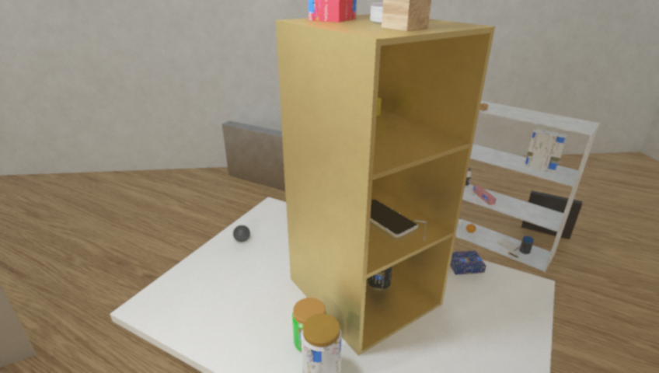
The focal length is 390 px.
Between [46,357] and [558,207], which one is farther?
[558,207]

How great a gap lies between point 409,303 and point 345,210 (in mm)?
407

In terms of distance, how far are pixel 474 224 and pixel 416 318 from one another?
180.4cm

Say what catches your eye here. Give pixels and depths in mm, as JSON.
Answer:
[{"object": "jar", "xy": [321, 344], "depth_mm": 763}, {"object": "ball", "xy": [241, 233], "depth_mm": 1255}, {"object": "phone", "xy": [390, 219], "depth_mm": 965}, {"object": "box", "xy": [467, 263], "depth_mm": 1157}]

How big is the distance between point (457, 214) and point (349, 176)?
320 mm

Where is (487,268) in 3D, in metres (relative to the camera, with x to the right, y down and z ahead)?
(0.472, 0.245, 1.178)

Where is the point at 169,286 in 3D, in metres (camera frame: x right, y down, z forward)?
(-0.448, 0.280, 1.107)

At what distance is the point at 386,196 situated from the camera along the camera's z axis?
1079 millimetres

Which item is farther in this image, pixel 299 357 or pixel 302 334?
pixel 299 357

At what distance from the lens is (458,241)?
2.576m

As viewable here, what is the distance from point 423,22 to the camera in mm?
677

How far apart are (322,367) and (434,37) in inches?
25.60

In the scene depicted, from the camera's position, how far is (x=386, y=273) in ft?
3.456

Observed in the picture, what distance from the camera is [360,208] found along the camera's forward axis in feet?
2.412

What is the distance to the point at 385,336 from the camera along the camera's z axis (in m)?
0.945

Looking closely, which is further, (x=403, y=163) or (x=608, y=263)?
(x=608, y=263)

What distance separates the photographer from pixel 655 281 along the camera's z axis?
2.244 m

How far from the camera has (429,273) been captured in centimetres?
104.5
